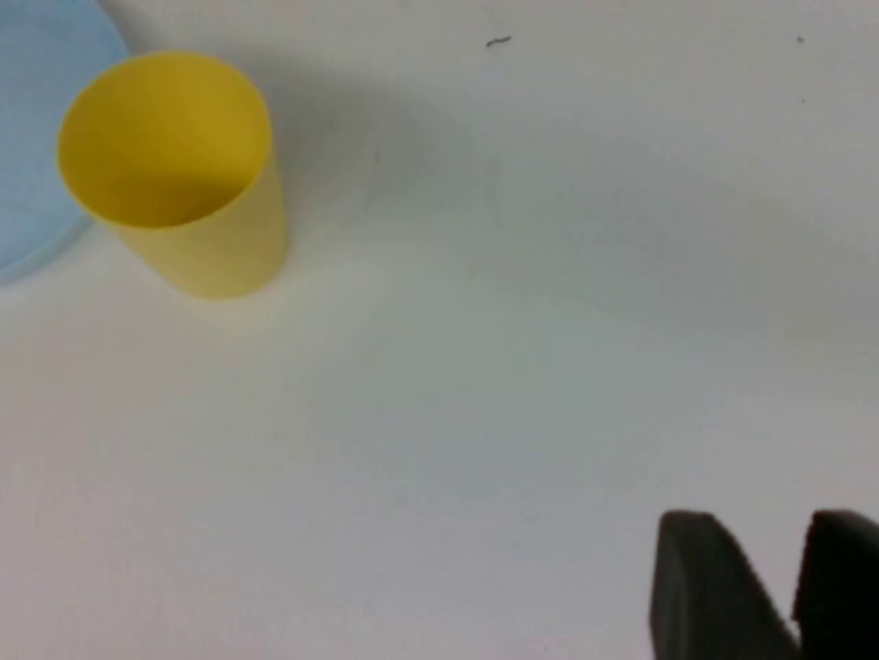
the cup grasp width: 106 millimeters.
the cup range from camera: 370 millimeters.
